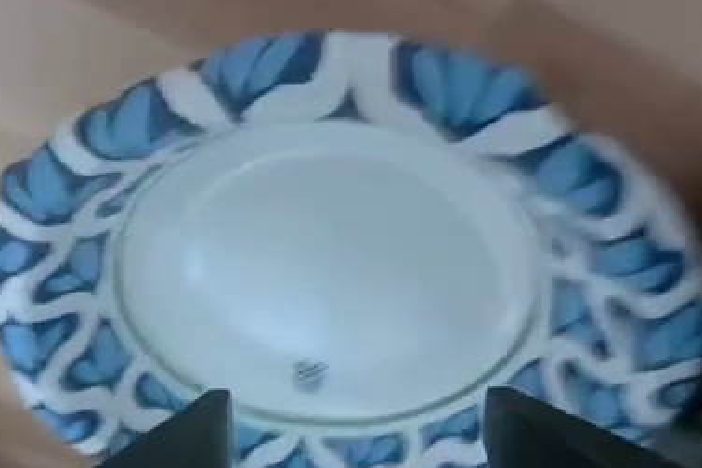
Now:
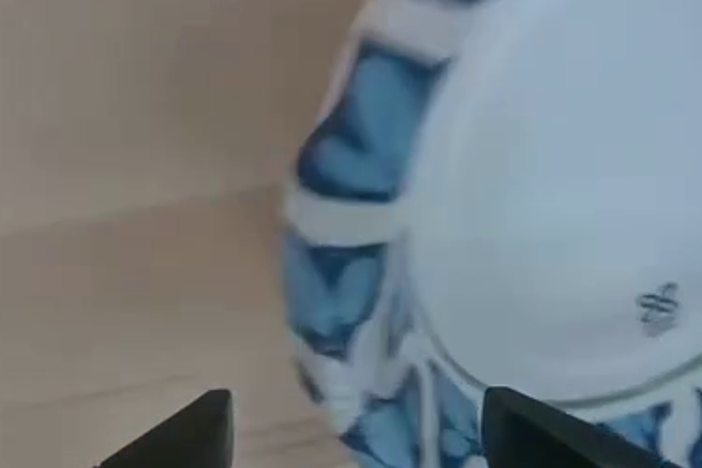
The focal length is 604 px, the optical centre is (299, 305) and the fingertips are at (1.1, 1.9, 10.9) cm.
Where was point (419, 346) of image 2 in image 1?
[95, 305]
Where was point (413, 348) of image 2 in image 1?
[84, 303]
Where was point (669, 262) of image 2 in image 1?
[323, 352]
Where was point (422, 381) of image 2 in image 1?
[81, 325]
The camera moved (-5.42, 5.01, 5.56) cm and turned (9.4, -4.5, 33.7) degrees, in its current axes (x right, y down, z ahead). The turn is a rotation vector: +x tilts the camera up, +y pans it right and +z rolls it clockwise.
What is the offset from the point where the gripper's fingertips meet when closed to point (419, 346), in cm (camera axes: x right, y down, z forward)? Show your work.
Same point in image 1: (95, 305)
Lens distortion: small
Corrected for the turn = (95, 305) rotated by (-9.4, 4.5, -33.7) degrees = (202, 500)
Parallax in x = 202 - 419 = -217 px
Pixels from centre = 202 - 299 = -97 px
Depth = (focal length · move right - pixels from centre · move ahead) / parallax = (604 · (-5.42) - (-97) · 5.56) / (-217) = (-3273.68 - (-539.32)) / (-217) = -2734.36 / (-217) = 12.6 cm
Right of the camera = (x - centre x) · depth / focal length = (419 - 299) · 12.6 / 604 = 2.5 cm
Down from the camera = (y - centre y) · depth / focal length = (346 - 305) · 12.6 / 604 = 0.9 cm
Offset = (right, down, depth) - fingertips = (2.5, 0.9, 12.6) - (1.1, 1.9, 10.9) = (1.4, -1.0, 1.7) cm
Would closing now pinch that exact spot? no
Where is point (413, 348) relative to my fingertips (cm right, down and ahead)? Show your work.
Same point in image 1: (84, 303)
Lens distortion: small
Corrected for the turn = (84, 303) rotated by (-9.4, 4.5, -33.7) degrees = (192, 504)
Parallax in x = 192 - 413 = -221 px
Pixels from centre = 192 - 299 = -107 px
Depth = (focal length · move right - pixels from centre · move ahead) / parallax = (604 · (-5.42) - (-107) · 5.56) / (-221) = (-3273.68 - (-594.92)) / (-221) = -2678.76 / (-221) = 12.1 cm
Right of the camera = (x - centre x) · depth / focal length = (413 - 299) · 12.1 / 604 = 2.3 cm
Down from the camera = (y - centre y) · depth / focal length = (348 - 305) · 12.1 / 604 = 0.9 cm
Offset = (right, down, depth) - fingertips = (2.3, 0.9, 12.1) - (1.1, 1.9, 10.9) = (1.2, -1.0, 1.2) cm
Would closing now pinch that exact spot? maybe
